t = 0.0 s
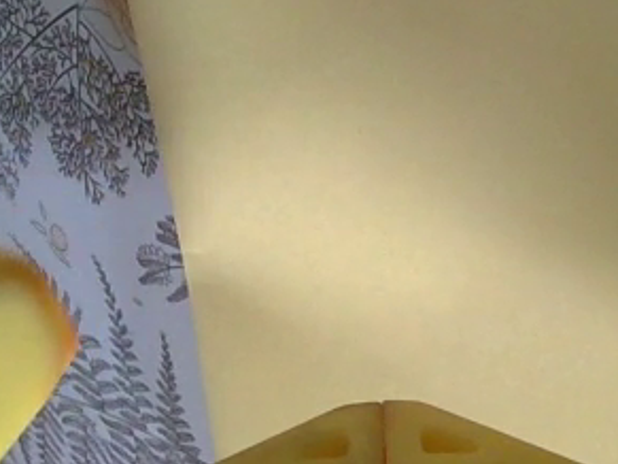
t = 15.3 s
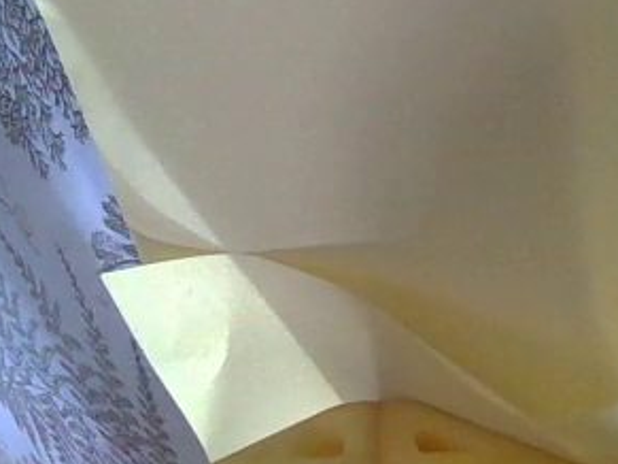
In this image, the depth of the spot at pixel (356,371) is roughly 9.7 cm.
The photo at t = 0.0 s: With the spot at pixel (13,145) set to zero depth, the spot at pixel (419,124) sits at -10.2 cm.
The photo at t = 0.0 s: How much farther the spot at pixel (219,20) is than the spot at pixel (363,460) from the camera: 6.4 cm.
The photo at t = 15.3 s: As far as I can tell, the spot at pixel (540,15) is 5.7 cm from the camera.
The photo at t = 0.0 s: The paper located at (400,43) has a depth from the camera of 11.8 cm.
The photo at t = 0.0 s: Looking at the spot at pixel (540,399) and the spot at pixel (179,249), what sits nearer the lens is the spot at pixel (540,399).
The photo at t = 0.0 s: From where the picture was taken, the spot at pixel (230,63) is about 14.5 cm away.
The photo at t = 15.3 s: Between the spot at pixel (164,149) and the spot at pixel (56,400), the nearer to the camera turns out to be the spot at pixel (164,149).
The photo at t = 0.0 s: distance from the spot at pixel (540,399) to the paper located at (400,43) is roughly 5.6 cm
